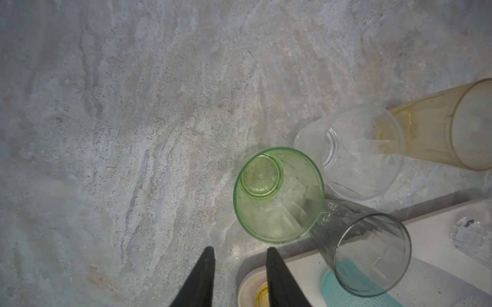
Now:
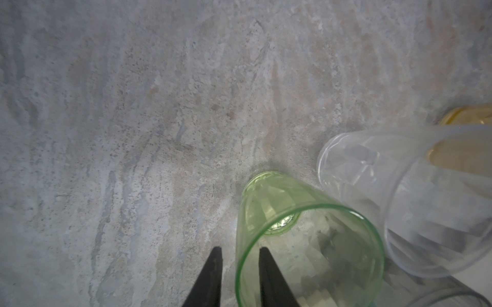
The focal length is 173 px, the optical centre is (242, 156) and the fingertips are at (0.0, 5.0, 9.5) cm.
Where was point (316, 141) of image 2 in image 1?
[291, 130]
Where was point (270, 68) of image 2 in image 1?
[257, 80]
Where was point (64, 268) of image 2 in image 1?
[105, 225]
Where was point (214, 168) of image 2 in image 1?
[219, 149]
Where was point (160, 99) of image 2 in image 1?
[184, 100]
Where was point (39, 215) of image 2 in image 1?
[92, 181]
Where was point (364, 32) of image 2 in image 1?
[320, 57]
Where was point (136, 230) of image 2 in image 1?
[160, 195]
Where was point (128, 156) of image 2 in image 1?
[159, 139]
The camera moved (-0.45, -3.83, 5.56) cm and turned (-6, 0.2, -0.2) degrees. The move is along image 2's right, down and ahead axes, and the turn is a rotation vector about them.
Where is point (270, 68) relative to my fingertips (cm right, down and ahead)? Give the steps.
In image 1: (257, 80)
Lens distortion: small
With the camera's turn undone = (257, 80) rotated by (6, -0.2, 0.2) degrees = (257, 57)
Parallax in x = 257 - 270 = -13 px
Pixels from centre = 257 - 242 = 15 px
Depth = (focal length · move right - pixels from centre · move ahead) / parallax = (173 · (-0.45) - 15 · 5.56) / (-13) = (-77.85 - 83.4) / (-13) = -161.25 / (-13) = 12.4 cm
Right of the camera ≈ 2.0 cm
Down from the camera ≈ -5.9 cm
From the fingertips = (right, down, depth) - fingertips = (2.0, -5.9, 12.4) - (0.0, 5.0, 9.5) = (2.0, -10.9, 2.9) cm
Between the fingers? no
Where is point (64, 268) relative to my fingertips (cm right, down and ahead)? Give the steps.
In image 1: (105, 225)
Lens distortion: small
With the camera's turn undone = (105, 225) rotated by (6, -0.2, 0.2) degrees = (109, 204)
Parallax in y = 204 - 268 = -64 px
Pixels from centre = 204 - 156 = 48 px
Depth = (focal length · move down - pixels from centre · move ahead) / parallax = (173 · (-3.83) - 48 · 5.56) / (-64) = (-662.59 - 266.88) / (-64) = -929.47 / (-64) = 14.5 cm
Right of the camera ≈ -15.0 cm
Down from the camera ≈ 8.8 cm
From the fingertips = (right, down, depth) - fingertips = (-15.0, 8.8, 14.5) - (0.0, 5.0, 9.5) = (-15.0, 3.8, 5.0) cm
Between the fingers? no
